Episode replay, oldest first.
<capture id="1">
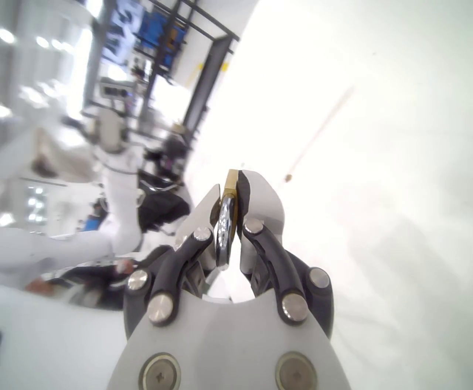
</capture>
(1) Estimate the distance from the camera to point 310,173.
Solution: Along the camera's viewing axis, point 310,173 is 24.9 cm out.
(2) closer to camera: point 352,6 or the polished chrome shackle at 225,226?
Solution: Of point 352,6 and the polished chrome shackle at 225,226, the shallower in depth is the polished chrome shackle at 225,226.
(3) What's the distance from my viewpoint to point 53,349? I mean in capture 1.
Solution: Point 53,349 lies at roughly 23.4 cm from the camera.
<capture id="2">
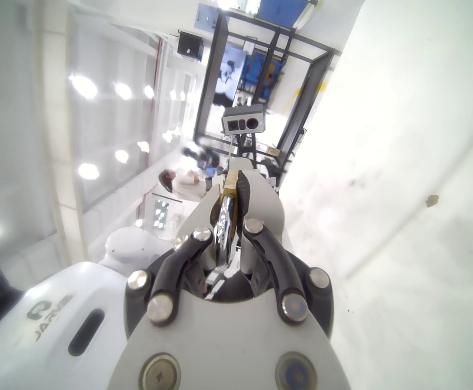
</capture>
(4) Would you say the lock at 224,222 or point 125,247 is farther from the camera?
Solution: Of the lock at 224,222 and point 125,247, the one with the larger depth is point 125,247.
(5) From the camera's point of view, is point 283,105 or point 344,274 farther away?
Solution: Of point 344,274 and point 283,105, the one sitting further away is point 283,105.
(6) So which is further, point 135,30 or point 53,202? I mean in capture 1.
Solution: Between point 135,30 and point 53,202, the more distant from the lens is point 53,202.
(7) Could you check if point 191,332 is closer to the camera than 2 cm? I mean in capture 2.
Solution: nope
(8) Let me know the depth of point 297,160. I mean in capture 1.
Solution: Looking through the camera, point 297,160 is about 27.1 cm away.
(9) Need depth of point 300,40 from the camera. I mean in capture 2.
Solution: The z-distance from the camera to point 300,40 is 106.0 cm.
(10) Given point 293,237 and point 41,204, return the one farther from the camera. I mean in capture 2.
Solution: Comparing point 293,237 with point 41,204, the object at greater depth is point 41,204.
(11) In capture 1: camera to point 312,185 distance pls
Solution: As far as I can tell, point 312,185 is 24.3 cm from the camera.
